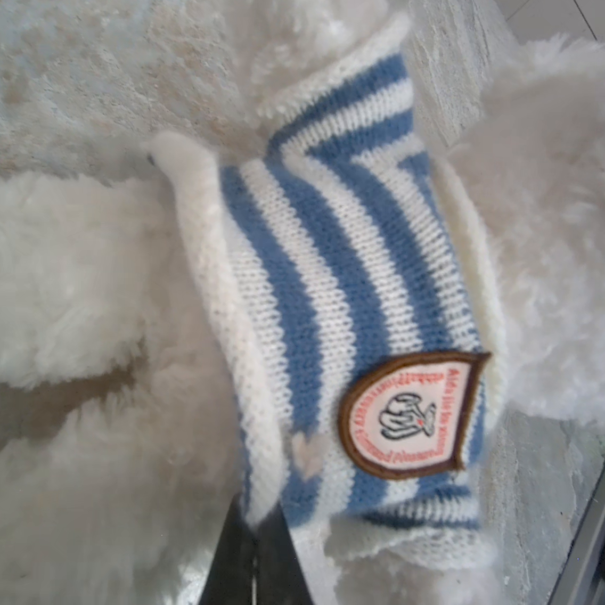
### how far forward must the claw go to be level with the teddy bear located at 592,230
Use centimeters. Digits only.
2.3

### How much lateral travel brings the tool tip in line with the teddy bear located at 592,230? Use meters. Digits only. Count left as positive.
-0.084

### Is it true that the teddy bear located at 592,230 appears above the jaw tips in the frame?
yes

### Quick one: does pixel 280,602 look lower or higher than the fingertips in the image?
lower

